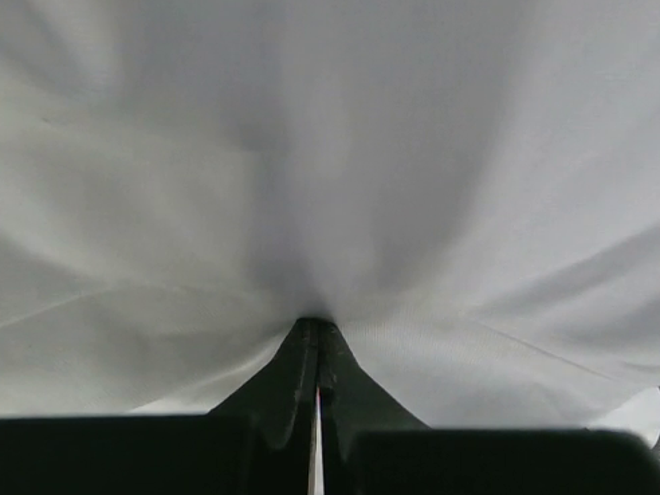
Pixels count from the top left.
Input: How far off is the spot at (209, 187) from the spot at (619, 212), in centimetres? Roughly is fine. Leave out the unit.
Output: 9
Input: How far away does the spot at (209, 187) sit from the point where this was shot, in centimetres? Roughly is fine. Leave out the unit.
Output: 11
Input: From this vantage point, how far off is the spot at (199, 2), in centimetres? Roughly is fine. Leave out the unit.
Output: 8
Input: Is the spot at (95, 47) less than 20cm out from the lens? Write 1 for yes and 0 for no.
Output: 1
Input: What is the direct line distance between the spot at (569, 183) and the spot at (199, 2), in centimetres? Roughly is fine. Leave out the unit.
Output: 8
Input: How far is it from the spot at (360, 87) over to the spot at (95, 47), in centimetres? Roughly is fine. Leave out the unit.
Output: 5
